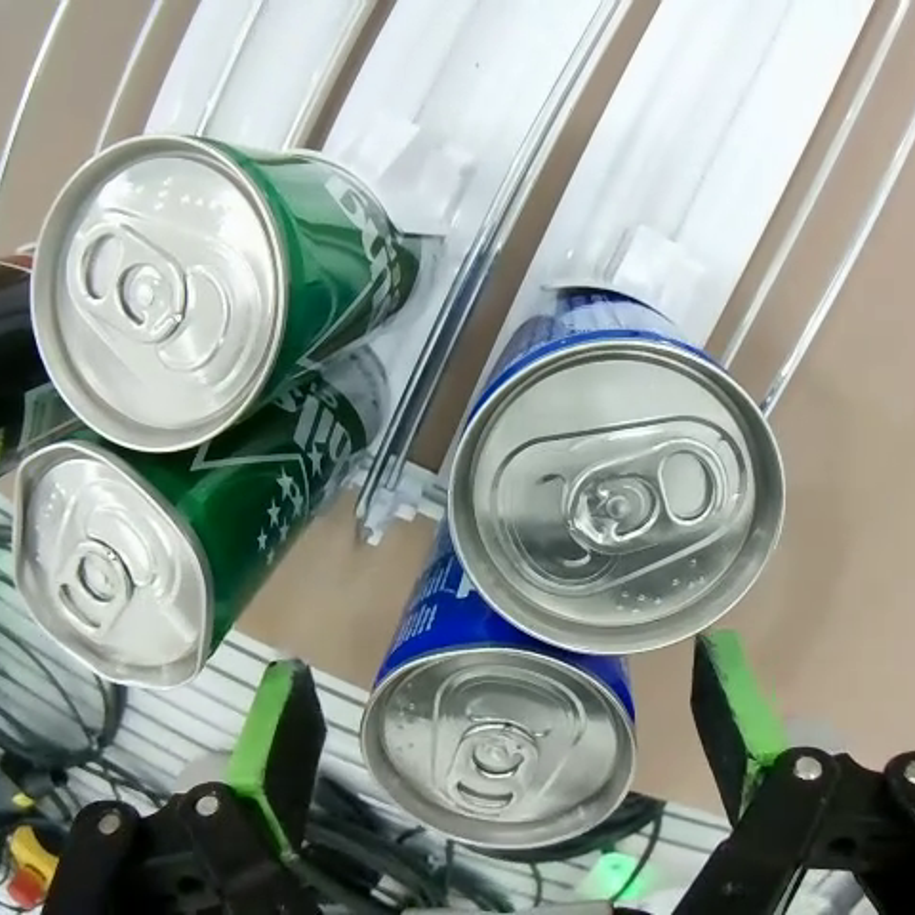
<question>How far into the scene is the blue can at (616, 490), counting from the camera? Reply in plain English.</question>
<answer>It's 4.0 inches away.</answer>
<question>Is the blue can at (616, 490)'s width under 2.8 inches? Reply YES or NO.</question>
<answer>YES</answer>
